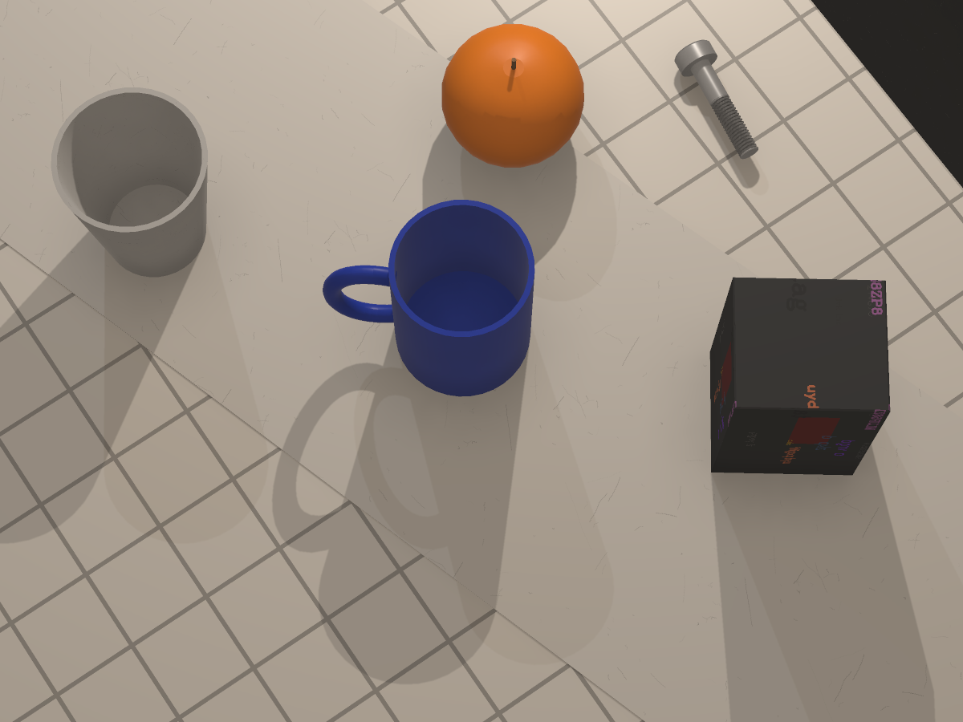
Q1. Range to the bolt seen at (715, 93)? Give it in metres. Leave out the unit.
A1. 1.30

Q2. In the actual world, the box seen at (798, 375) is how far from the mug seen at (452, 290)? Give it in metres. Leave out the unit.
A2. 0.23

Q3. How far into the scene is pixel (741, 26), counting from the camera? Give it in metres. Leave out the unit.
A3. 1.33

Q4. Work out how far the bolt seen at (715, 93) is from the cup seen at (136, 177). Give it in metres. Leave out the unit.
A4. 0.33

Q5. What is the depth value of the box seen at (798, 375)? Give it in metres. Leave out the unit.
A5. 1.14

